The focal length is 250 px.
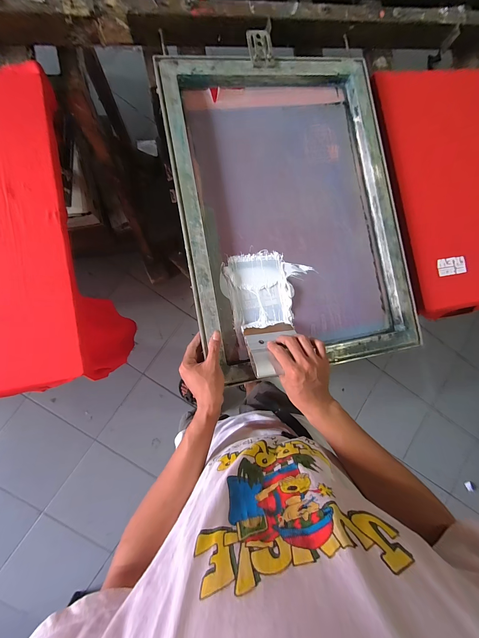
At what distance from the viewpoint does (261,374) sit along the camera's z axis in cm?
41.9

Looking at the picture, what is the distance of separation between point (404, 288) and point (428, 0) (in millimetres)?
842

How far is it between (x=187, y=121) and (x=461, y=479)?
2.370 metres

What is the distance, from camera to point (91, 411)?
4.271ft

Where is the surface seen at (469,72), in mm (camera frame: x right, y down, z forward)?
(679, -731, 735)

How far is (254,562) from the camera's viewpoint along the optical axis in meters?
0.200

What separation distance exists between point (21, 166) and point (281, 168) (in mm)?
517

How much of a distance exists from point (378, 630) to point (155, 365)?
133.5 cm

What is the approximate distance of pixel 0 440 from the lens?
1241 mm

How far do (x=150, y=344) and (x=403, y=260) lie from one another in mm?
1232

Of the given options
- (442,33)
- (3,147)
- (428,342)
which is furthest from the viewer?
(428,342)

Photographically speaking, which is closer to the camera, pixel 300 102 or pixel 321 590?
pixel 321 590

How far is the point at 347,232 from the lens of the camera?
570 millimetres

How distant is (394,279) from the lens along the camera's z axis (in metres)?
0.558

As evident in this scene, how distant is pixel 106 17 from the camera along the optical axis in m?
0.484

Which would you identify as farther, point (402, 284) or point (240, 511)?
point (402, 284)

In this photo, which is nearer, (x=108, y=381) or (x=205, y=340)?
(x=205, y=340)

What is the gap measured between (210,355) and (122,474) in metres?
1.257

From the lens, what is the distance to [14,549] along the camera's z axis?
1.209 metres

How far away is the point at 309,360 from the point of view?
410 mm

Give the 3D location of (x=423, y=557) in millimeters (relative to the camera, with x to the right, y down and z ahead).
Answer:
(150, 194, 202)

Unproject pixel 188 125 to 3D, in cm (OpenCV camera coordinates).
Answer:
(-10.8, -41.1, 52.7)

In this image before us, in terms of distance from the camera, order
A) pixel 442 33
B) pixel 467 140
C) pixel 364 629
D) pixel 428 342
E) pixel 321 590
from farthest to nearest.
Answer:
pixel 428 342
pixel 467 140
pixel 442 33
pixel 321 590
pixel 364 629
